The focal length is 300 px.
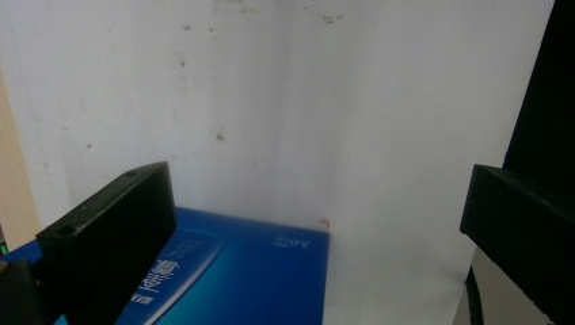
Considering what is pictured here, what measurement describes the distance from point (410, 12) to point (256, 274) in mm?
240

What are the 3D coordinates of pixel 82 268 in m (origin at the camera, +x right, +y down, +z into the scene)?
(-0.041, 0.021, 0.058)

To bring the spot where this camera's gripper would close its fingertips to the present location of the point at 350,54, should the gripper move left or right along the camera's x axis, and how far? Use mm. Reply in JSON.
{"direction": "right", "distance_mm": 43}

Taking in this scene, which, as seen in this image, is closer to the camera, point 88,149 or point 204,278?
point 204,278

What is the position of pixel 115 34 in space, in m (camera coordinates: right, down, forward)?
(-0.163, -0.122, 0.277)

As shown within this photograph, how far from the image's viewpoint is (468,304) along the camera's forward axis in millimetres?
301

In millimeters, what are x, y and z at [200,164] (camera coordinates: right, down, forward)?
(-91, 2, 304)

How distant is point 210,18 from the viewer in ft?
0.844

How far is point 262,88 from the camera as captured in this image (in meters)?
0.269

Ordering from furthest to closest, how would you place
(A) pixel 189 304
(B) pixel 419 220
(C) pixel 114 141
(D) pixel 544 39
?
(C) pixel 114 141
(B) pixel 419 220
(D) pixel 544 39
(A) pixel 189 304

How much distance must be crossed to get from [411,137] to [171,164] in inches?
9.38

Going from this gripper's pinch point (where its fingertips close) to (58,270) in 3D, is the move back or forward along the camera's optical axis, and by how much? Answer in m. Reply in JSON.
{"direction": "back", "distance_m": 0.055}

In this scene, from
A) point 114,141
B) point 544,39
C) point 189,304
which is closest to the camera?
point 189,304

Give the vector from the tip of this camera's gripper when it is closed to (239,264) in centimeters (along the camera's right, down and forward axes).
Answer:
(-5.0, 7.7, 13.0)

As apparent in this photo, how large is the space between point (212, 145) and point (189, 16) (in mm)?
118

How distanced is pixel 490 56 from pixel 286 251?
0.762ft

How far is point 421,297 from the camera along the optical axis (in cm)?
30.8

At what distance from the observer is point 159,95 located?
288 millimetres

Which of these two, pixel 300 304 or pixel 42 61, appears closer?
pixel 300 304

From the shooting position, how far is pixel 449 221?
0.277 metres

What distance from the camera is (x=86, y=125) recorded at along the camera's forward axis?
31.4cm

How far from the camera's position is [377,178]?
0.275 m

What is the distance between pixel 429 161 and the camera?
0.263 meters

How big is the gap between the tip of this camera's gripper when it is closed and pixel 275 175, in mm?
181

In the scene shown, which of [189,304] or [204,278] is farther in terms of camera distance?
[204,278]

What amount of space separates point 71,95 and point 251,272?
26.3cm

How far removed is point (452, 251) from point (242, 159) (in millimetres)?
225
